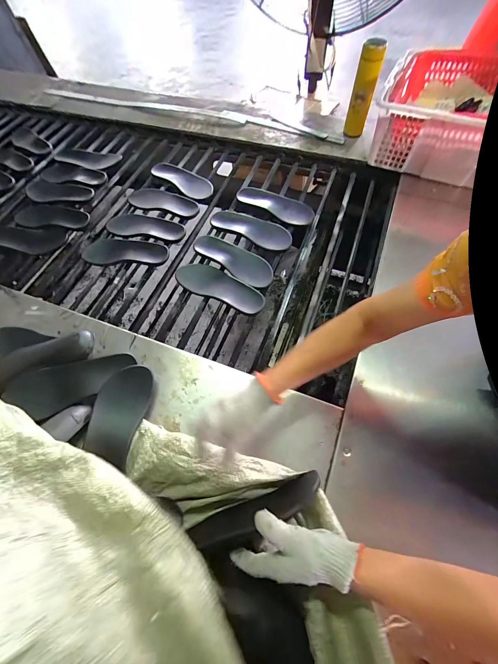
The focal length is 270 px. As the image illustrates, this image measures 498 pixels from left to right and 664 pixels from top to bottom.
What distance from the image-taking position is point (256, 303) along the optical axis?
2.168 feet

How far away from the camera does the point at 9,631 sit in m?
0.234

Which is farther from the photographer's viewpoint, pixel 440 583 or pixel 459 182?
pixel 459 182

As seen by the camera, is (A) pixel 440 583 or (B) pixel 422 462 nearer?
(A) pixel 440 583

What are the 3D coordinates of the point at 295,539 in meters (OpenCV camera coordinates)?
(0.060, 0.269, 0.353)

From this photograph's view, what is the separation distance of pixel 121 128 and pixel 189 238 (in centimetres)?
67.9

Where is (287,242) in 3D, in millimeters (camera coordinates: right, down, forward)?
(105, -247, 755)

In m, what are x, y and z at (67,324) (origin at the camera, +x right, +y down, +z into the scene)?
(-0.433, -0.017, 0.652)

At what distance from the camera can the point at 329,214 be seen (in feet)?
3.639

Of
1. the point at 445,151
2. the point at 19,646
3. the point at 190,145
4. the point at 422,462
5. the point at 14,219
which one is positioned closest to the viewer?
the point at 19,646

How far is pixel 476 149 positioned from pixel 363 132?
1.165ft

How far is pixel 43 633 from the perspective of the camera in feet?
0.798

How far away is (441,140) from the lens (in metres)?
0.707

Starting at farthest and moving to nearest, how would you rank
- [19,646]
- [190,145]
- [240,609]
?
[190,145] → [240,609] → [19,646]

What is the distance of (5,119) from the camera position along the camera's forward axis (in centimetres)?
120.6

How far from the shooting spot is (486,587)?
0.300 meters

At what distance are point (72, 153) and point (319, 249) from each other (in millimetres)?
971

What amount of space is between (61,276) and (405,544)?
1.131m

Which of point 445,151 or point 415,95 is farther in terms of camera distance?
point 415,95

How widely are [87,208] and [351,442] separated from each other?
3.332 feet

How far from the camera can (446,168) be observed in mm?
753

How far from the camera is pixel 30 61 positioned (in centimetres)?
184.8
